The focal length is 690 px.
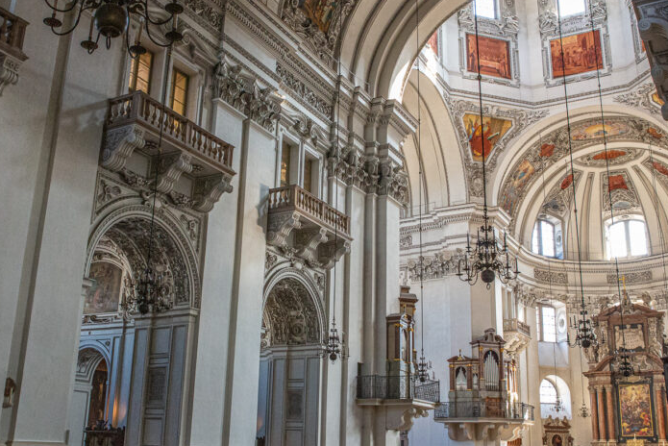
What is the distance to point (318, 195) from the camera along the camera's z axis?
623 inches

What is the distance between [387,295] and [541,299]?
15660 mm

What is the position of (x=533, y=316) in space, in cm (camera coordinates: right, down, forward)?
(872, 409, 2995)

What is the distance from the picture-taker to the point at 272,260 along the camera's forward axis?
45.6ft

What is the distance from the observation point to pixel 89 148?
394 inches

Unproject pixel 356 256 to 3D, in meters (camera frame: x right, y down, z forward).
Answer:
(0.53, 0.80, 16.57)

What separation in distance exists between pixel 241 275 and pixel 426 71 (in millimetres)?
12400

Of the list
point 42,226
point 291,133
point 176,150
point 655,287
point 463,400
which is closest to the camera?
point 42,226

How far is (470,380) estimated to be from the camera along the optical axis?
22677mm

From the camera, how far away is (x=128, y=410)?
1167 centimetres

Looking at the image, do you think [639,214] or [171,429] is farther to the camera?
[639,214]

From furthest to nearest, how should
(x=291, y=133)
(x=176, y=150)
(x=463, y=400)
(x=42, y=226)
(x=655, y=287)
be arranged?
(x=655, y=287) > (x=463, y=400) > (x=291, y=133) > (x=176, y=150) > (x=42, y=226)

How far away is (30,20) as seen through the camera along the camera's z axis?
9.36 meters

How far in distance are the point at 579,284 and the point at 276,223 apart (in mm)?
21544

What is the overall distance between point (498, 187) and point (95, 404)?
16.1 m

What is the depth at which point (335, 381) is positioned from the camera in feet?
49.2

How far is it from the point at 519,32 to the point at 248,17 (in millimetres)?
15874

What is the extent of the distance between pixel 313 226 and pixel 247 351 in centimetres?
307

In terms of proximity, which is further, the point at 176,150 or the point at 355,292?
the point at 355,292

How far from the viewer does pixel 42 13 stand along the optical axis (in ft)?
31.5

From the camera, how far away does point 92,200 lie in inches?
393

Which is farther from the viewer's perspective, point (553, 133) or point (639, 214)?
point (639, 214)

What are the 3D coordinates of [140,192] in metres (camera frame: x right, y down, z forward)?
(-3.06, -0.48, 10.90)
